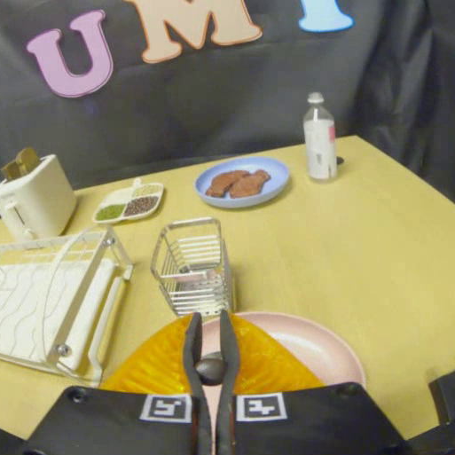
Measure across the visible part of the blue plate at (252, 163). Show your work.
Real size ≈ 20.3 cm
Opposite edges: (198, 192), (288, 172)
Size in pixels = √((288 - 198)² + (192 - 172)²) = 92 px
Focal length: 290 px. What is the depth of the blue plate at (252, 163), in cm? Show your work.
Depth = focal length × real size / size in pixels = 290 × 20.3 / 92 = 64.0 cm
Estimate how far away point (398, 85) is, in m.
0.71
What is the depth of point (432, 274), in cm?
30.0
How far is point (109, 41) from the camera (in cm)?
70.7
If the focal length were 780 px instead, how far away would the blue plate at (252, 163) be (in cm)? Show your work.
Depth = focal length × real size / size in pixels = 780 × 20.3 / 92 = 172.1 cm
